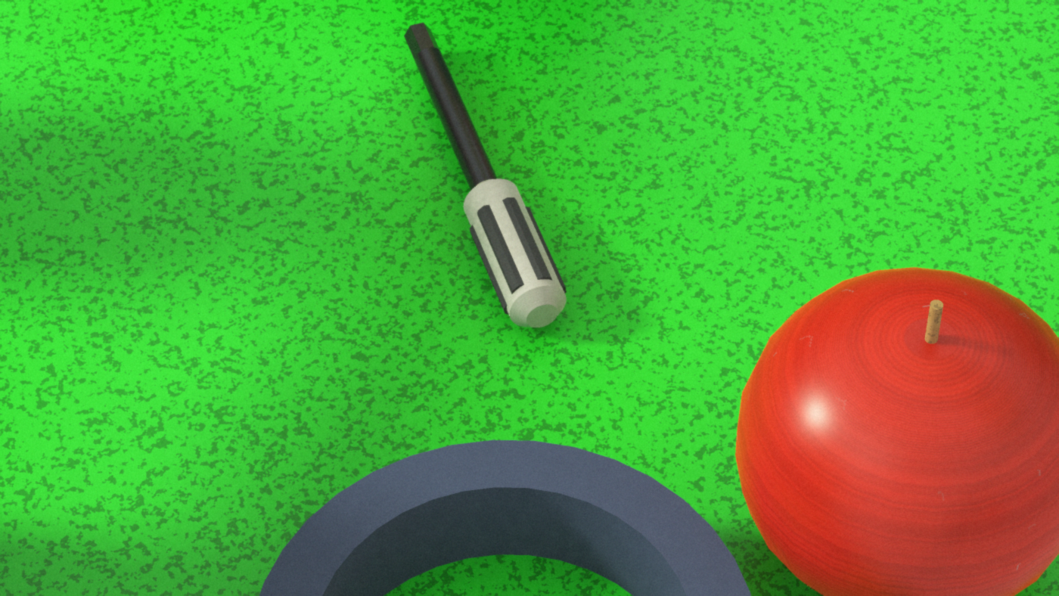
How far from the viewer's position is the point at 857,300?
1.663ft

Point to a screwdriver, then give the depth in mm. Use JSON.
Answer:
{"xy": [492, 203], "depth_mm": 593}

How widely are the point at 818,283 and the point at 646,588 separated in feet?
0.326

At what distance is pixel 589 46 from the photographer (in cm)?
64.7

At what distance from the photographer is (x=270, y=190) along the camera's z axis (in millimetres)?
616

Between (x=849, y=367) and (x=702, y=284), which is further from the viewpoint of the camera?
(x=702, y=284)

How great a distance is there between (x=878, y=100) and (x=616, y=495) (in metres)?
0.156

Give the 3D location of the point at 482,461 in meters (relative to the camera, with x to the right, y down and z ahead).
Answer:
(-0.010, 0.034, 0.531)

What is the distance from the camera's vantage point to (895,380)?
49.1 cm

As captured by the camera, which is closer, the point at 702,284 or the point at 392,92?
the point at 702,284

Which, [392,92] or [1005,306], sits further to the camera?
[392,92]

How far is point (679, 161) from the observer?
2.034ft

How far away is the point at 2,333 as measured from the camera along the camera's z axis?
23.14 inches

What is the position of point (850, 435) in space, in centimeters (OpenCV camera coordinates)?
(6.1, 2.6, 49.0)

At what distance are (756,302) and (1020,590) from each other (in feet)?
0.355

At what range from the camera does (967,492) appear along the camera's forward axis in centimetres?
48.6

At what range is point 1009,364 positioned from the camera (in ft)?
1.620

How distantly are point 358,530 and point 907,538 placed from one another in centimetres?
11.2
